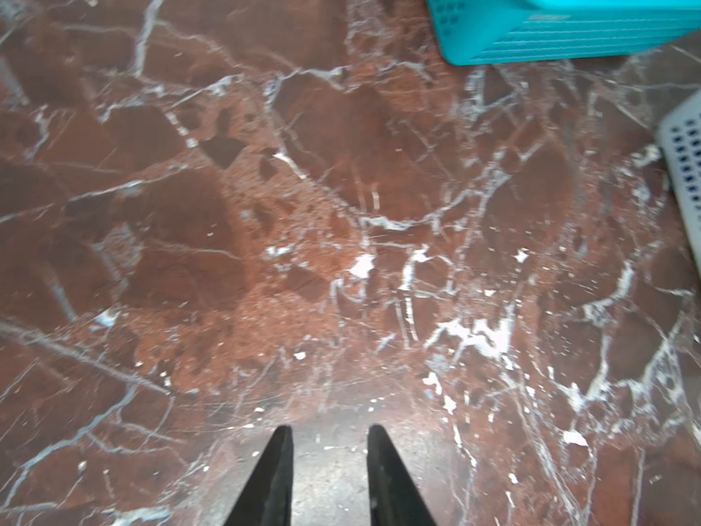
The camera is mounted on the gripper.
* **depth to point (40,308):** 0.18 metres
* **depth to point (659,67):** 0.41 metres
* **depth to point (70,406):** 0.18 metres
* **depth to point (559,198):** 0.33 metres
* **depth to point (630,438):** 0.32 metres
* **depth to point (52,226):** 0.18 metres
